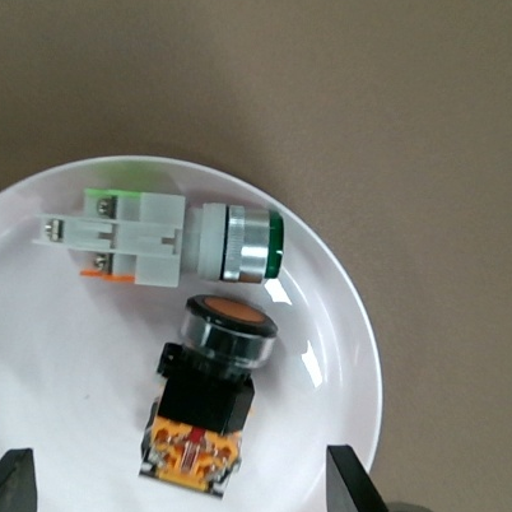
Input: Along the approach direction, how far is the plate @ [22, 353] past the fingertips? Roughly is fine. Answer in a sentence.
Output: In the pointing direction, the distance still to close between the jaws and the plate @ [22, 353] is 4 cm.
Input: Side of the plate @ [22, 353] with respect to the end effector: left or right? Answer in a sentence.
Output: Compared with the jaws, the plate @ [22, 353] is off to the left.
